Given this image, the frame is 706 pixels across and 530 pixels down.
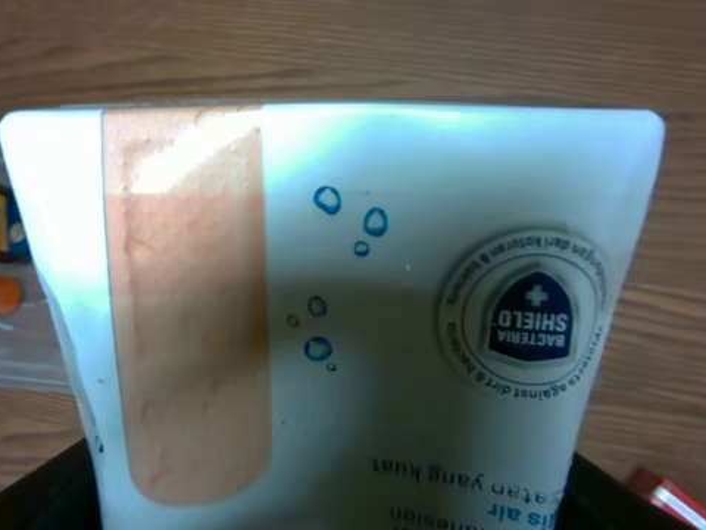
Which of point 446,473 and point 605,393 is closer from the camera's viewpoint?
point 446,473

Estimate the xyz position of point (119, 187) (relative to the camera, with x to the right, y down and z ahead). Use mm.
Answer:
(-30, -10, 59)

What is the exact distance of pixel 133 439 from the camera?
6.8 centimetres

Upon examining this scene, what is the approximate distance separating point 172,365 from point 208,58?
340 mm

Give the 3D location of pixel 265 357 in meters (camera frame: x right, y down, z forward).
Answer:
(-0.012, 0.013, 0.066)

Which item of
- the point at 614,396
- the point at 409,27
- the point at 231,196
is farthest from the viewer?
the point at 409,27

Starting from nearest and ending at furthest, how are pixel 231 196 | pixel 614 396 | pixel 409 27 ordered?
1. pixel 231 196
2. pixel 614 396
3. pixel 409 27

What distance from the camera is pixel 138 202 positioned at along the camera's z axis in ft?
0.195

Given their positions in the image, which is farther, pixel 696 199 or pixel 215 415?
pixel 696 199

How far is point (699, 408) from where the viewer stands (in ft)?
1.050

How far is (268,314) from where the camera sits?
6.4 centimetres

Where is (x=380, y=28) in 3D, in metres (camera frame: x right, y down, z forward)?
(0.019, -0.171, 0.346)

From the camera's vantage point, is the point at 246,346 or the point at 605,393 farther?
the point at 605,393

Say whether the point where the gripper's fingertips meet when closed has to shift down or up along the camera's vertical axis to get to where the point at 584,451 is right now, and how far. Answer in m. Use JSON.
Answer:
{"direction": "down", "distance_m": 0.086}

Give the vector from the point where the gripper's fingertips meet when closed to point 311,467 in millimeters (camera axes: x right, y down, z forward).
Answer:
(2, -5, -25)

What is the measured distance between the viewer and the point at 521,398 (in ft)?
0.211

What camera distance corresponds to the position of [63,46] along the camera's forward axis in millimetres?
352

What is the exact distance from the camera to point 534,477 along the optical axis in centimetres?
6.7

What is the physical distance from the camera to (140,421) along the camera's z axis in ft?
0.220

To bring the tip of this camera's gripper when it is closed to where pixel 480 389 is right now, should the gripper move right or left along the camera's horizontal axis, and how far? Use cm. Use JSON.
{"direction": "right", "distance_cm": 2.5}

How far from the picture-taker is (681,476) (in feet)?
1.040

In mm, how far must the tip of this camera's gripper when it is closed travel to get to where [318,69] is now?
307

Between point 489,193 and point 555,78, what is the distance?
330mm

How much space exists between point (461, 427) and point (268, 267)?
34 mm

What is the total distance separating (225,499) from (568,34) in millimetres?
375

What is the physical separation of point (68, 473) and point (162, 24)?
372mm
